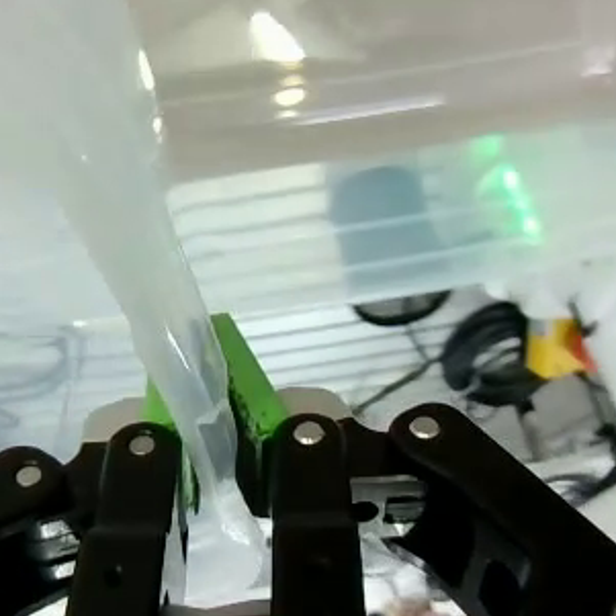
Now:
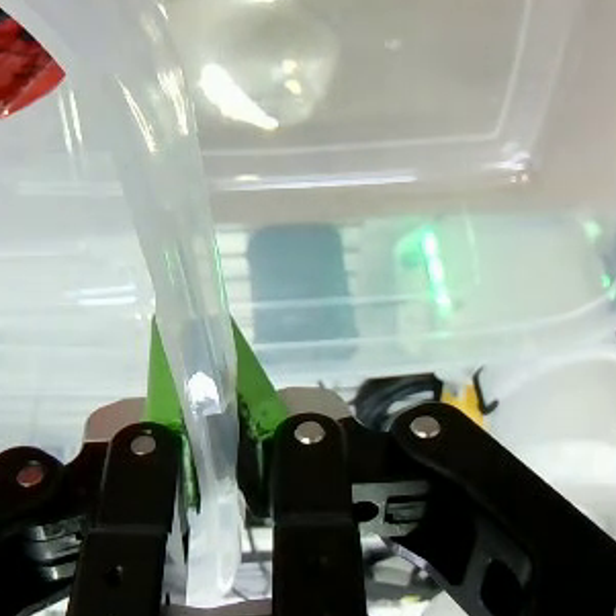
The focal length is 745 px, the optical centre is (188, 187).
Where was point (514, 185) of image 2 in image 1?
[599, 90]
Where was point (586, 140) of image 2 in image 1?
out of view
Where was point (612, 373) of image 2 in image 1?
out of view
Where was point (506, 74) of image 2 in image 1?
out of view
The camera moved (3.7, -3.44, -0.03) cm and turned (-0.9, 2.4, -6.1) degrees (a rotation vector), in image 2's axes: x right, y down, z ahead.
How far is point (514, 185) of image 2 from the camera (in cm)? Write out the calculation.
In image 1: (599, 90)
Lens distortion: too large to triangulate
Estimated depth ≈ 37.1 cm
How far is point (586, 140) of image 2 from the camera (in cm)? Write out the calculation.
In image 1: out of view, so can't triangulate
Estimated depth ≈ 35.0 cm
